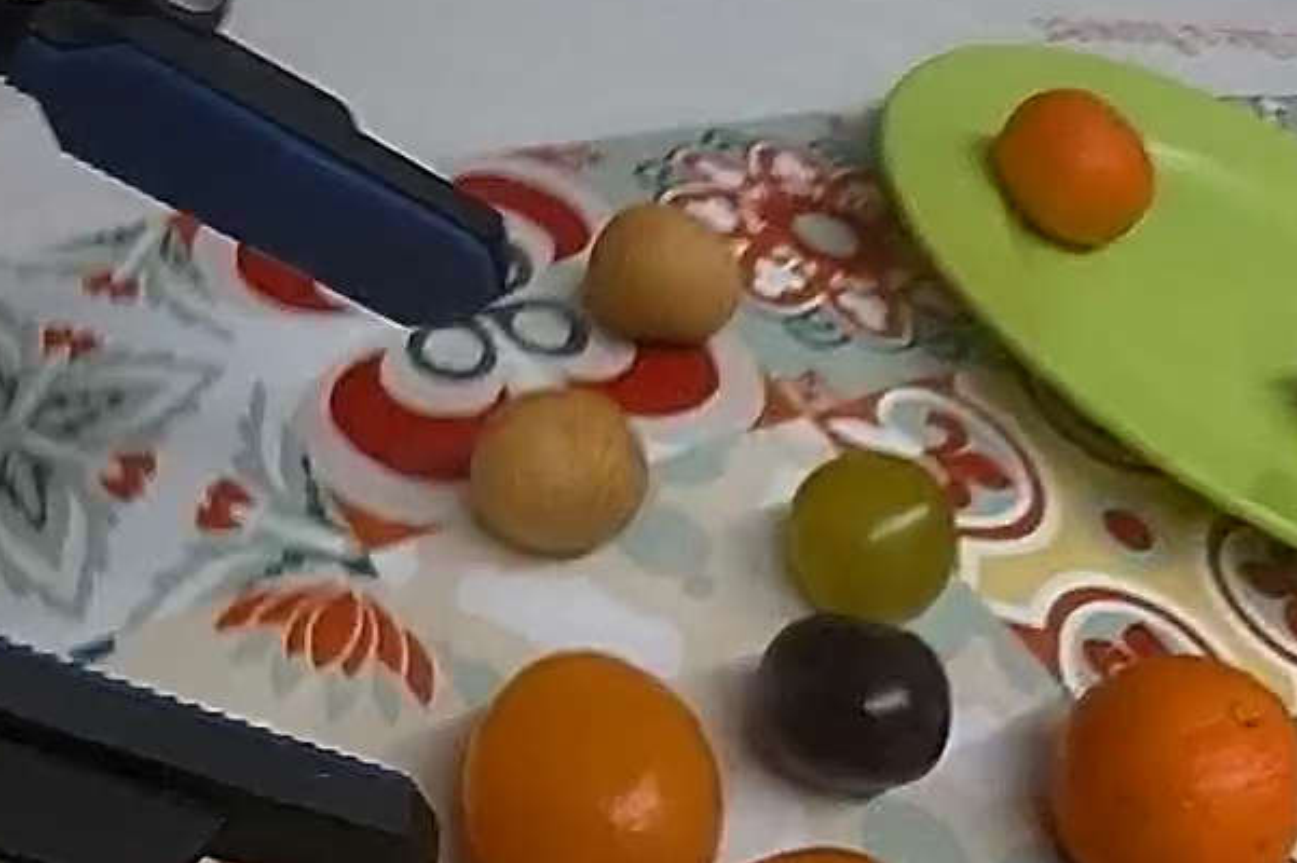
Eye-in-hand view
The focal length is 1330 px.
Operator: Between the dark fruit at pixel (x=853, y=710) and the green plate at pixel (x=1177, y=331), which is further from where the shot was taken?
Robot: the green plate
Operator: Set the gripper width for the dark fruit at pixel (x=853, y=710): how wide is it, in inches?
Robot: 1.1 in
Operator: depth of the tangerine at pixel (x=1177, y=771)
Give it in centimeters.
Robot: 18.2 cm
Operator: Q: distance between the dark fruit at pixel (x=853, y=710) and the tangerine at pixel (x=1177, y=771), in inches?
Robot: 1.8 in
